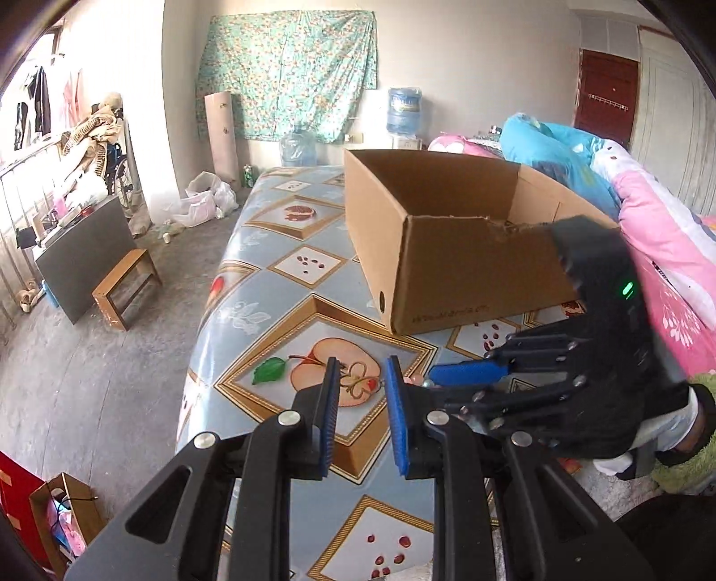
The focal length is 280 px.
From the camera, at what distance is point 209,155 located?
1629 millimetres

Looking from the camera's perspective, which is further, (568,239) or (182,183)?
(182,183)

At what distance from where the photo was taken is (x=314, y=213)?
419 mm

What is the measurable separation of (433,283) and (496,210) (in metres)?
0.317

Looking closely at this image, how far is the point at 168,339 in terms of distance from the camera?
81.1 centimetres

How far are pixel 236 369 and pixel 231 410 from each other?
37 mm

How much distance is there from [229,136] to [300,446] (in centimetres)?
210.4

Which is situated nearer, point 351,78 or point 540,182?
point 540,182

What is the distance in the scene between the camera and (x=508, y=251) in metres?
0.193

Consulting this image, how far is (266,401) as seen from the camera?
18.8 centimetres

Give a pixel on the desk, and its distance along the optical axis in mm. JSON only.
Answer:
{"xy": [278, 286], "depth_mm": 283}

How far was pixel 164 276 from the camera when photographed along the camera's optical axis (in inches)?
42.21

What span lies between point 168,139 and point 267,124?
0.795 metres

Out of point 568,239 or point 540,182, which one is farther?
point 540,182

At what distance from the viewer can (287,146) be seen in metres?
1.714

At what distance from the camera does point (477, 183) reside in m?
0.378

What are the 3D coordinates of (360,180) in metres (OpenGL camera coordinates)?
(0.002, 0.124, -0.264)

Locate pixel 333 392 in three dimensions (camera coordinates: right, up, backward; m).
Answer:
(-0.009, -0.033, -0.096)
